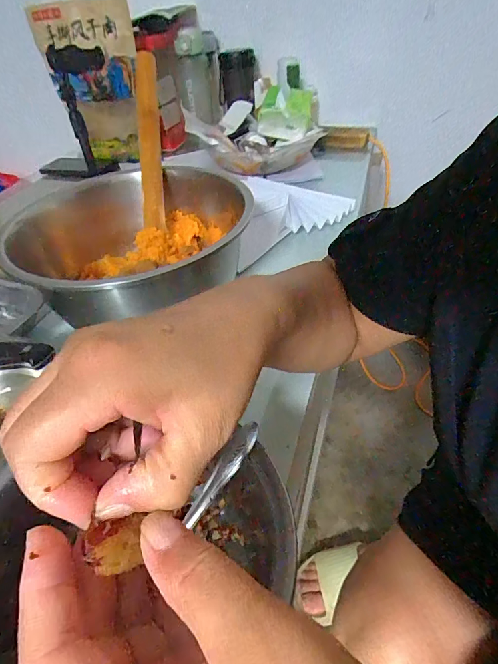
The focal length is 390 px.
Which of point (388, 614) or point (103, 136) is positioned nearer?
point (388, 614)

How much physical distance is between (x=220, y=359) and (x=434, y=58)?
1064 millimetres

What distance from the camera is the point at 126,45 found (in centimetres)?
80.5

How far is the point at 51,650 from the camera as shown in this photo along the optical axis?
115 mm

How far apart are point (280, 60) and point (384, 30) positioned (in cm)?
24.7

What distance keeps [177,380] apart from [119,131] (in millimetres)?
928

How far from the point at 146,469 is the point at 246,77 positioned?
112.1cm

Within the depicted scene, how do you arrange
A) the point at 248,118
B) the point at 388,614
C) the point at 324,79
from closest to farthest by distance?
the point at 388,614
the point at 248,118
the point at 324,79

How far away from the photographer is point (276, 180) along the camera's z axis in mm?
713

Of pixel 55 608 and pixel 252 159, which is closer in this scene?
pixel 55 608

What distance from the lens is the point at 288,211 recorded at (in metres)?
0.617

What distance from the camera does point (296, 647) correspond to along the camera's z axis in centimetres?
10.8

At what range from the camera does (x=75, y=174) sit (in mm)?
832

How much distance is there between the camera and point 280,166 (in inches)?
28.41

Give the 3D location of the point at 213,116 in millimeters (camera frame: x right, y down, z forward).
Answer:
(-92, -563, 1009)

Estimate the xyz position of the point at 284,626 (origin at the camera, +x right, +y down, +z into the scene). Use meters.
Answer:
(0.010, 0.086, 0.112)

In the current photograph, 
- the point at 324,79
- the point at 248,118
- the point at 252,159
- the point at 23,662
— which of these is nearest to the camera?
the point at 23,662

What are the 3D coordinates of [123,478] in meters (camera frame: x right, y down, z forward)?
(-0.048, 0.056, 0.149)

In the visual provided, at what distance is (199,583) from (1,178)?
154.9 centimetres

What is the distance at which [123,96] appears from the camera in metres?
0.815

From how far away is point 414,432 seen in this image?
91.3 cm

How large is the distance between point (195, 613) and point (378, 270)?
27.0 cm

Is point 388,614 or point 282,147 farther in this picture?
point 282,147
